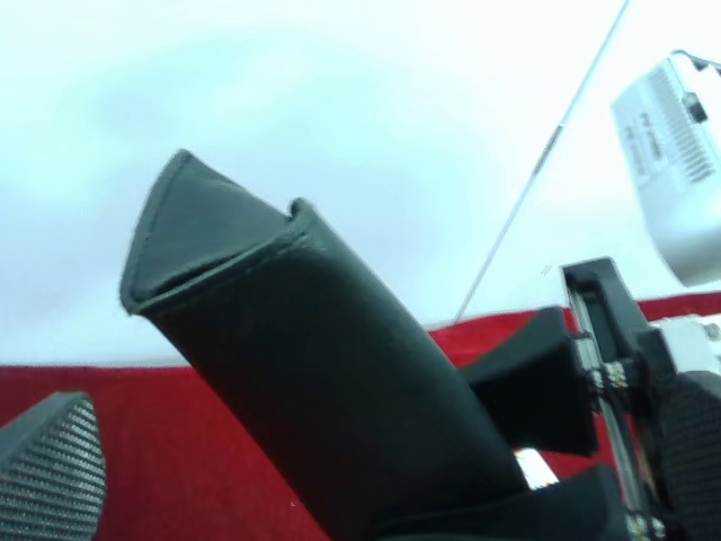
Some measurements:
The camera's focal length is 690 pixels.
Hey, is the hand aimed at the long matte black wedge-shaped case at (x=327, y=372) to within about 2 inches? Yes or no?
Yes.
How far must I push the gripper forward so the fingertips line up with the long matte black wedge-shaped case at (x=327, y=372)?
Approx. 2.1 inches.
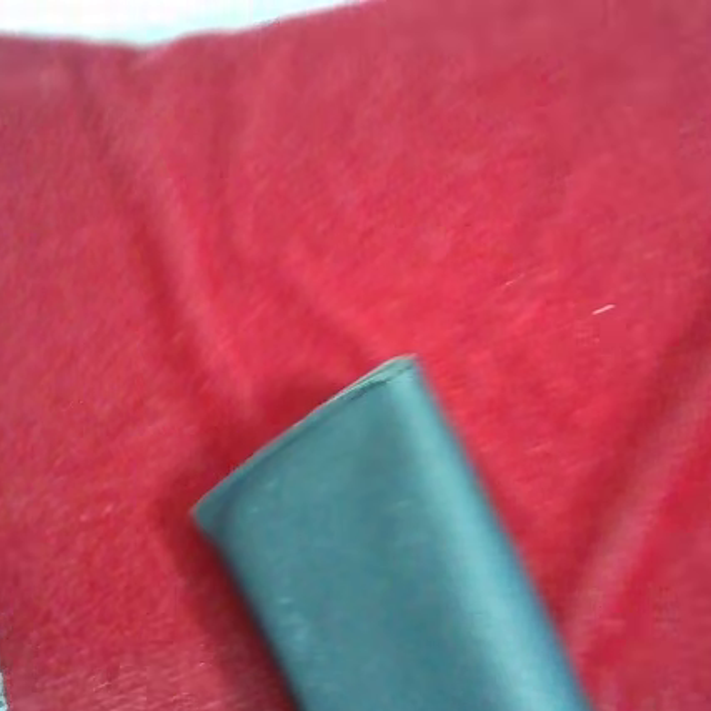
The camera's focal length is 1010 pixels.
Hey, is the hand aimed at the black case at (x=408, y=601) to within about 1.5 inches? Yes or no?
No.
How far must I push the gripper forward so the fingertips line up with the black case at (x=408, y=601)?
Approx. 4.2 inches.
